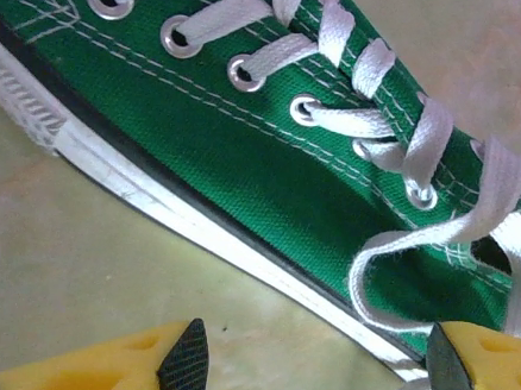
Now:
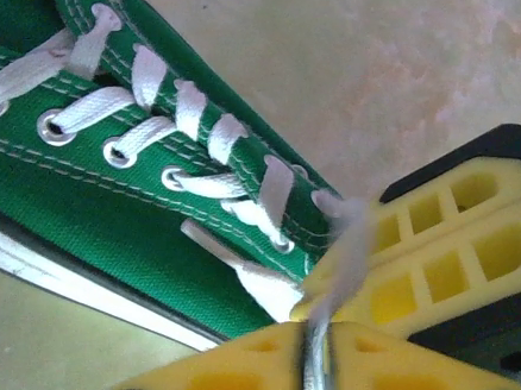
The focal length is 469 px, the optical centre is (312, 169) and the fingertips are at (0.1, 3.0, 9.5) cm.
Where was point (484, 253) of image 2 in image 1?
out of view
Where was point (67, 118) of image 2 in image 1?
[194, 26]
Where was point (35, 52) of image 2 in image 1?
out of view
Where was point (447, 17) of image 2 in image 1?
out of view
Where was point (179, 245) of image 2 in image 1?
[299, 187]
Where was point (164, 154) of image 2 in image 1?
[299, 79]
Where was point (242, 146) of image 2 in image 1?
[395, 78]
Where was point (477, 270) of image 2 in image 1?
out of view
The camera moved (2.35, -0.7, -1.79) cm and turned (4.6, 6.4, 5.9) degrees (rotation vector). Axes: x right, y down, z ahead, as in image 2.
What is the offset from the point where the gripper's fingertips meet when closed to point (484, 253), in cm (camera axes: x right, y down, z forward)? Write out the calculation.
In image 1: out of view, so can't triangulate
Depth ≈ 9.2 cm
Right of the camera = (x − centre x) × depth / focal length = (484 − 312) × 9.2 / 469 = 3.4 cm
Down from the camera = (y − centre y) × depth / focal length = (253 − 169) × 9.2 / 469 = 1.6 cm
From the fingertips = (right, down, depth) − fingertips = (3.4, 1.6, 9.2) − (0.1, 3.0, 9.5) = (3.3, -1.4, -0.3) cm
Would closing now pinch that exact spot? maybe
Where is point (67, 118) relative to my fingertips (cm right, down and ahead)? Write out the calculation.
In image 1: (194, 26)
Lens distortion: small
Without the rotation = (194, 26) rotated by (-4.6, -6.4, -5.9) degrees = (127, 77)
Shift in x = 127 − 67 = 60 px
Pixels from centre = 127 − 312 = -185 px
Depth = (focal length × move right − pixels from centre × move ahead) / shift = (469 × 2.35 − (-185) × (-1.79)) / 60 = (1102.15 − 331.15) / 60 = 771 / 60 = 12.8 cm
Right of the camera = (x − centre x) × depth / focal length = (67 − 312) × 12.8 / 469 = -6.7 cm
Down from the camera = (y − centre y) × depth / focal length = (118 − 169) × 12.8 / 469 = -1.4 cm
From the fingertips = (right, down, depth) − fingertips = (-6.7, -1.4, 12.8) − (0.1, 3.0, 9.5) = (-6.8, -4.4, 3.3) cm
Would closing now pinch that exact spot? no
